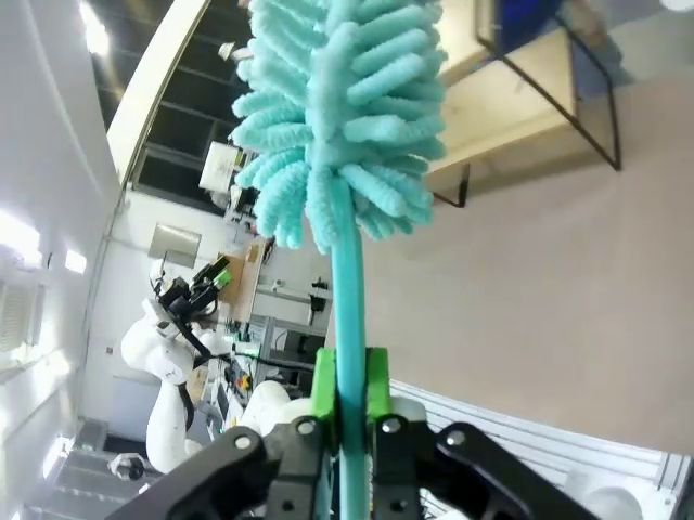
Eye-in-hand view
Could you estimate how far point (x=87, y=311) is from the camera in m? Roughly is fine.

Estimated at 5.0 meters.

What is the distance between the camera and point (x=203, y=245) in m? Roughly is fine.

6.0 meters, roughly.

how far is point (x=594, y=75) from point (x=133, y=427) in real life
In m, please. Roughly is fine.

Looks like 6.5 meters.

how far away is point (x=594, y=75) from the camera in this shot
In m, please. Roughly is fine.

Around 0.6 meters.

Hey, which is nearer the camera, point (x=65, y=54) or point (x=416, y=30)?

Point (x=416, y=30), I think.

nearer the camera? point (x=40, y=152) or point (x=133, y=427)

Going with point (x=40, y=152).

Report the point-to-point distance between point (x=416, y=30) and point (x=40, y=152). In m, please. Roughly is fine.

Roughly 3.1 meters.

